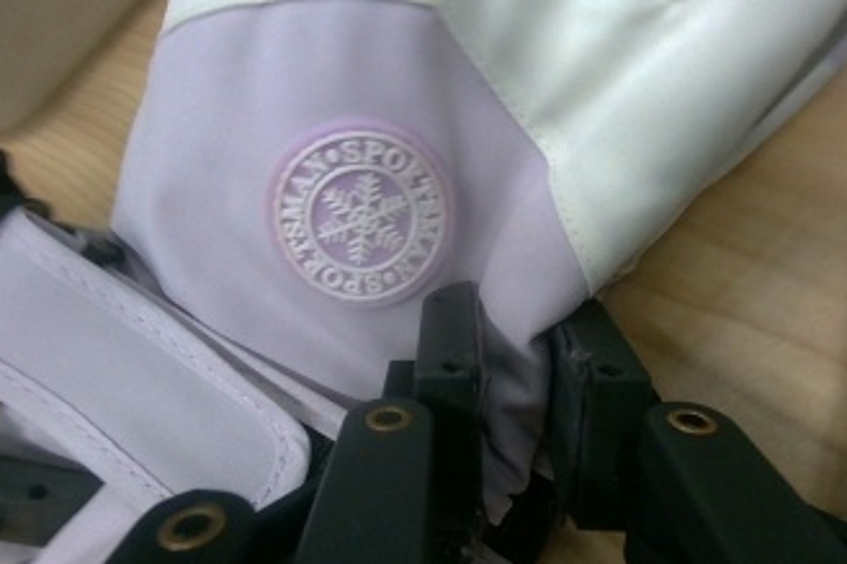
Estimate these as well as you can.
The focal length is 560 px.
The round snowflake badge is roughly 2.8 centimeters across.
